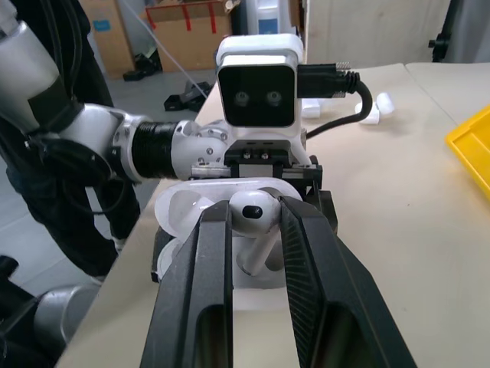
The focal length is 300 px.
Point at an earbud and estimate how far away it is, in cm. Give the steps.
Position in the image: (256, 210)
Edges: (254, 190), (254, 237)
Size in the image = 237 - 190 = 47 px
True size ≈ 1.6 cm
Distance from the camera = focal length · true size / size in the image = 300 · 1.6 / 47 = 10.2 cm
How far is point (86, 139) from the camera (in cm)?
26.3
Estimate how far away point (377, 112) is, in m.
0.449
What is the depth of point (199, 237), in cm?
7.3
